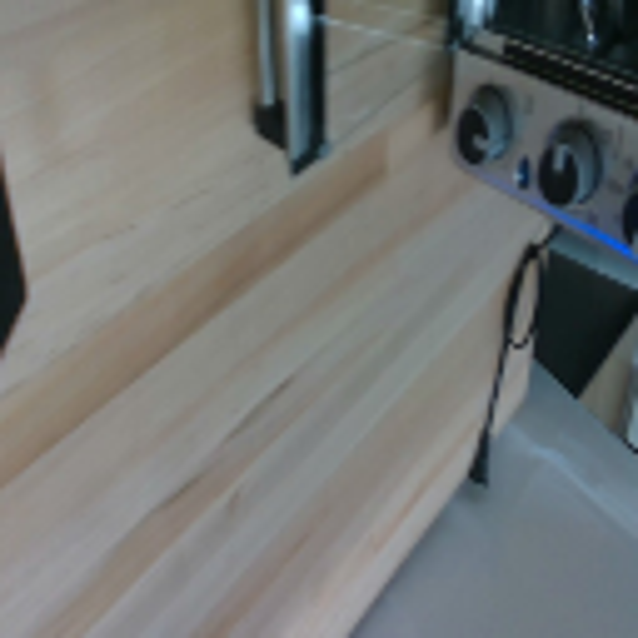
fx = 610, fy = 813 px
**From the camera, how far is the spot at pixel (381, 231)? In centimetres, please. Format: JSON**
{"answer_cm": 48.9}

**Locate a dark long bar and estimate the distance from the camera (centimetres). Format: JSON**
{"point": [291, 77], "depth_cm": 32.6}

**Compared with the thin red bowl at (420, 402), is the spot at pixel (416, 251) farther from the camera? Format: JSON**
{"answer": null}

